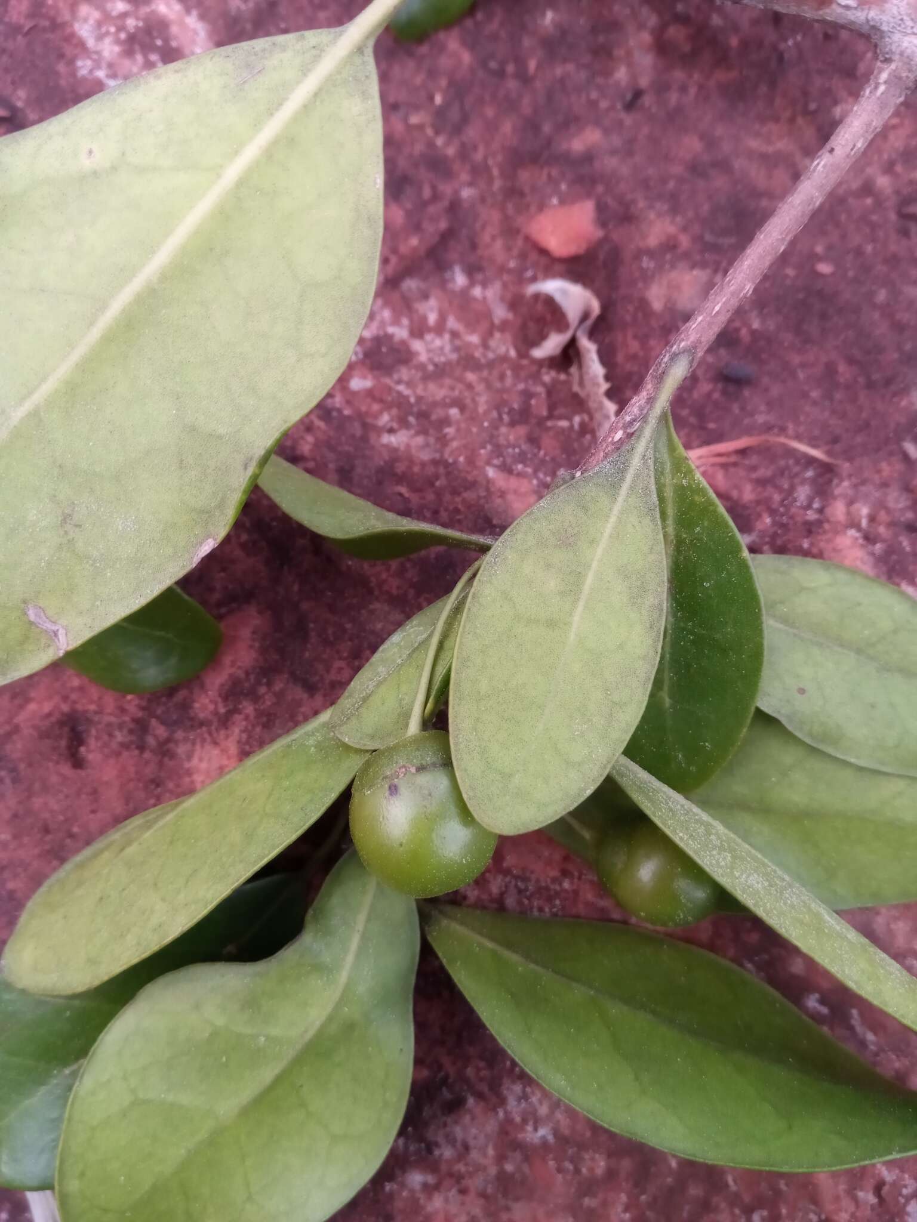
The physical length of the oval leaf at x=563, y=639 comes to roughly 40 mm.
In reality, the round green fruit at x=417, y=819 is 12 mm wide.
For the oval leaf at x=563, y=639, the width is 16 mm.
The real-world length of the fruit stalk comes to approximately 15 mm.
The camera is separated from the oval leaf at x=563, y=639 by 112 mm.
